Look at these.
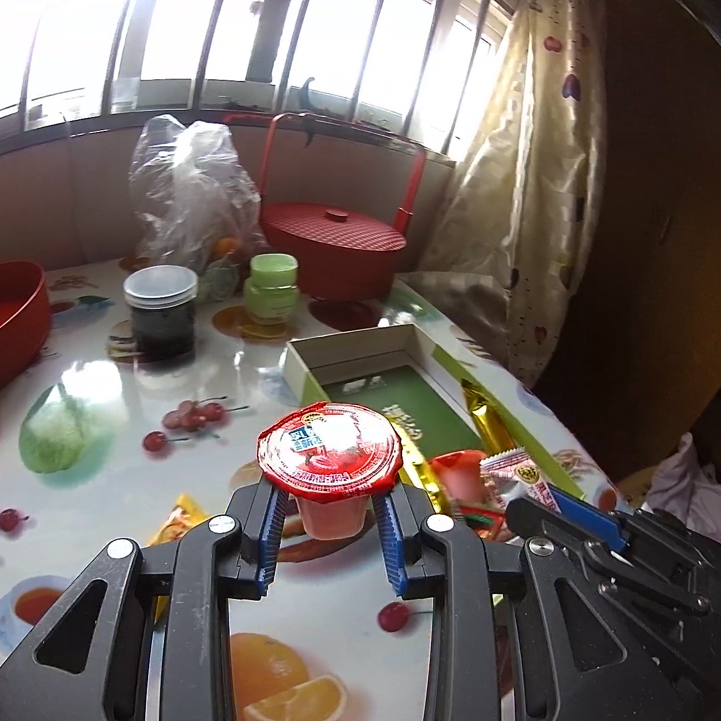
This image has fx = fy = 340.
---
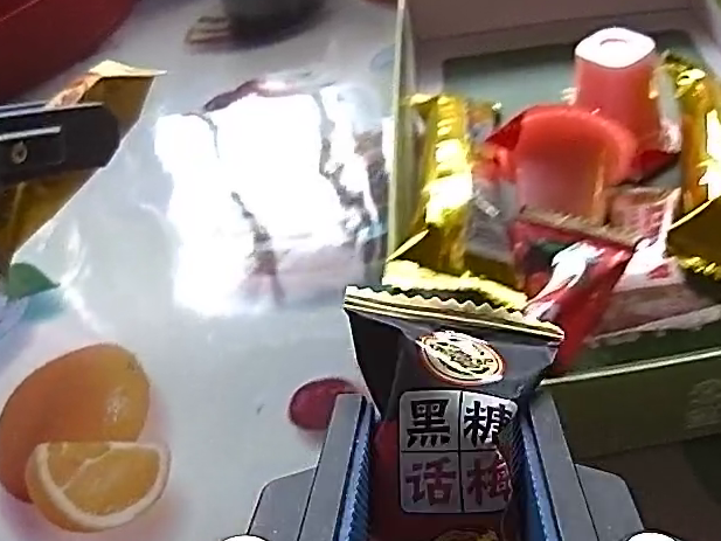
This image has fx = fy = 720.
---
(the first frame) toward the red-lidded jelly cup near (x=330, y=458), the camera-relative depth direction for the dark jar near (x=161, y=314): closer
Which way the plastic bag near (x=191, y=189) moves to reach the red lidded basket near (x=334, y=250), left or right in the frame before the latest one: right.
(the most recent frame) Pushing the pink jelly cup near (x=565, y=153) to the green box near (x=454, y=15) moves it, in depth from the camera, farther
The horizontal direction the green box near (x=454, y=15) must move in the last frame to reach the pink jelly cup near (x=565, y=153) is right.
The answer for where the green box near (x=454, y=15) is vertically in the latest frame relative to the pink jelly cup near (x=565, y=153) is up.
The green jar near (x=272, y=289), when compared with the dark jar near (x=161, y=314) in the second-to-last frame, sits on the right.
